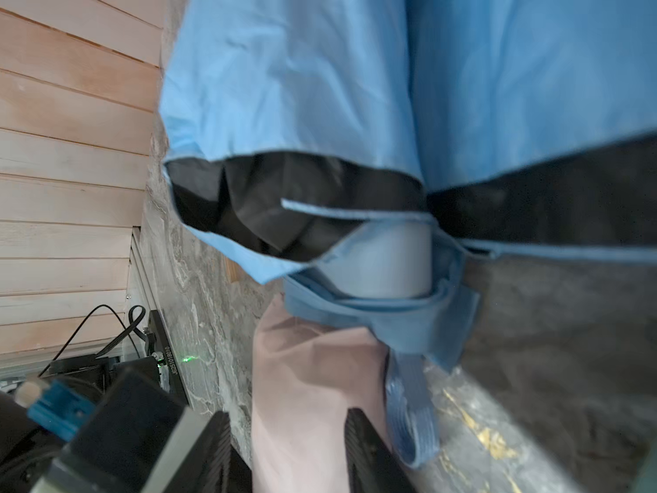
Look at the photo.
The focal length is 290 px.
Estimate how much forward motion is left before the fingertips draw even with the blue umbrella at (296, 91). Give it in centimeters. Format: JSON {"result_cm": 1.3}
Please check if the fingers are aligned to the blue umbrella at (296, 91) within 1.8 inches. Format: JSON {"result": false}
